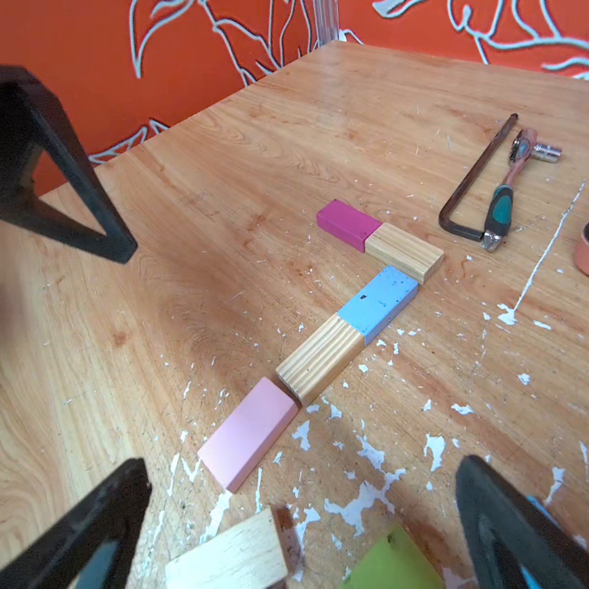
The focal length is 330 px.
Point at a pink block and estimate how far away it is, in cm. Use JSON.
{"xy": [239, 442], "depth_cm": 20.3}
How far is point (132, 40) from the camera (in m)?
0.512
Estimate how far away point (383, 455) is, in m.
0.198
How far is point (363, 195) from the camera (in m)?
0.354
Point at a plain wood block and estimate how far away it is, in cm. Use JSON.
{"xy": [318, 361], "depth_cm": 22.7}
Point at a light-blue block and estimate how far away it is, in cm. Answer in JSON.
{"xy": [373, 307], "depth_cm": 24.5}
